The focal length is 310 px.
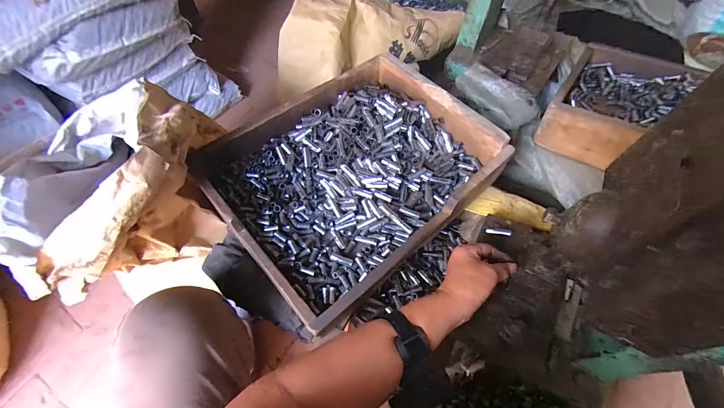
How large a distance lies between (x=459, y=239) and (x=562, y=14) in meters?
1.079

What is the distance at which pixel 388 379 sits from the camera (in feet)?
1.036

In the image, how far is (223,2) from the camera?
151.8cm

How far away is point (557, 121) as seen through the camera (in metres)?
0.592

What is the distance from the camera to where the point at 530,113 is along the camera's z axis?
24.61 inches

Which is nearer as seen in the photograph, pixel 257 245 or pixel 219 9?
pixel 257 245

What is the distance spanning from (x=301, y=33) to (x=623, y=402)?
1.191m

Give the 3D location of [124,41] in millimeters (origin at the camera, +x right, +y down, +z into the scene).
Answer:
(-613, -419, 804)

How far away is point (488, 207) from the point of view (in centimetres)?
58.3

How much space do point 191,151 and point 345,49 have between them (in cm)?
51.7

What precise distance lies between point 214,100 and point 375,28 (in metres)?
0.634

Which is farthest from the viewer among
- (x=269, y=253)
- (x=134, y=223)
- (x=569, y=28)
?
(x=569, y=28)

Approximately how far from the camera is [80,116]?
57.8cm

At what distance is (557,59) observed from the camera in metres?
0.730

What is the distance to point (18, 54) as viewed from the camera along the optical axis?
0.700 metres

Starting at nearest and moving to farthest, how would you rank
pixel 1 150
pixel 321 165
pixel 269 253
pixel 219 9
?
pixel 269 253 < pixel 321 165 < pixel 1 150 < pixel 219 9

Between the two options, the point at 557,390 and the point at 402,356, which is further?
the point at 557,390

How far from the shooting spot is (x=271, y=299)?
0.497m

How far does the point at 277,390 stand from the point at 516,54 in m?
0.781

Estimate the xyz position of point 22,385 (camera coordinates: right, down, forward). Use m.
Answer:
(-0.751, 0.401, 0.690)

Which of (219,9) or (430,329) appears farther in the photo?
(219,9)

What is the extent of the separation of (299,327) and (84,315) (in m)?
0.682

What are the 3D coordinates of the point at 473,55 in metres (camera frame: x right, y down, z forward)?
(0.261, -0.347, 0.729)
